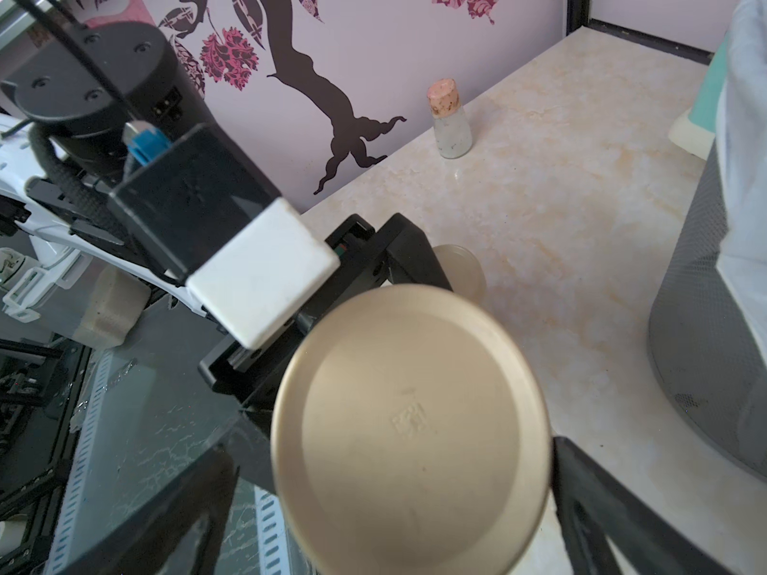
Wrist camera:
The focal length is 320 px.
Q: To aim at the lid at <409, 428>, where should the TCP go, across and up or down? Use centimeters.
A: 0.5 right / 0.7 up
